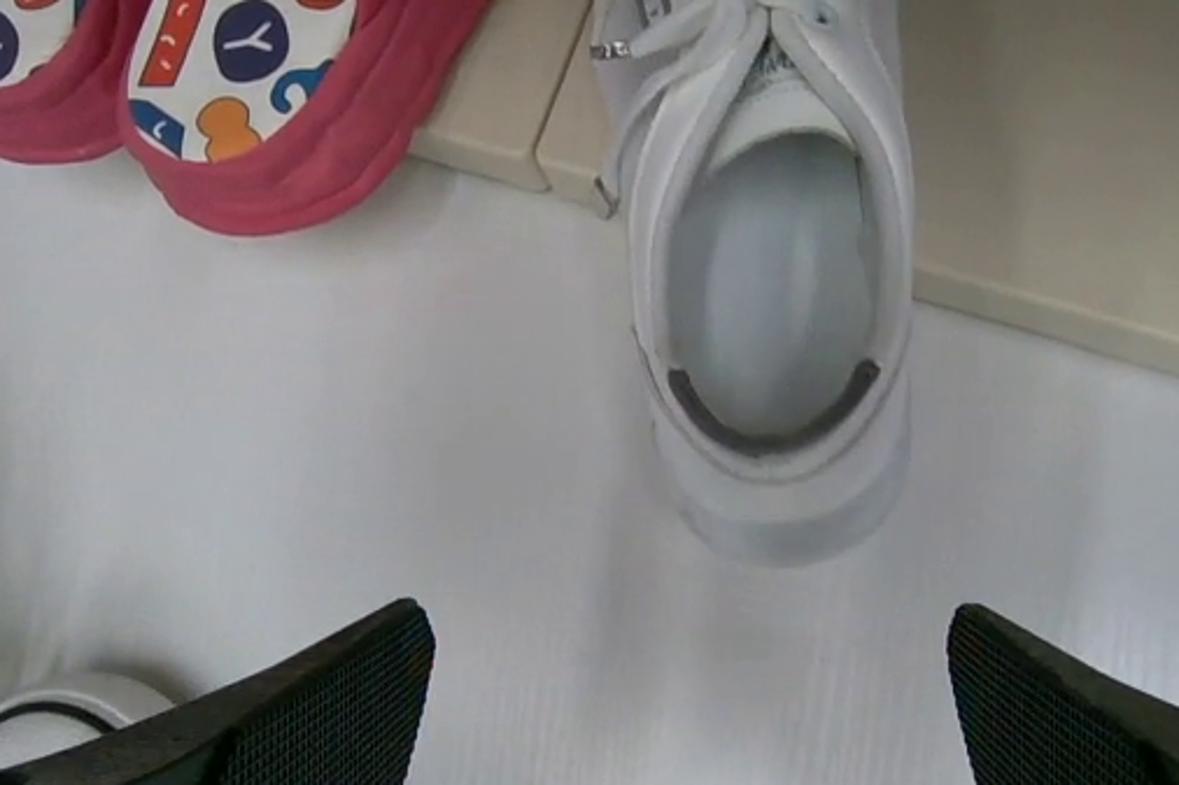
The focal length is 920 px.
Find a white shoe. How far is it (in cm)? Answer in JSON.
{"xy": [760, 178], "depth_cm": 21.2}
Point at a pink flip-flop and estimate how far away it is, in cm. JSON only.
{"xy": [264, 126], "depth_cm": 25.4}
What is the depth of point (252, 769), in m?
0.09
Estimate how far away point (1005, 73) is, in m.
0.27
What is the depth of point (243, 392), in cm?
32.2
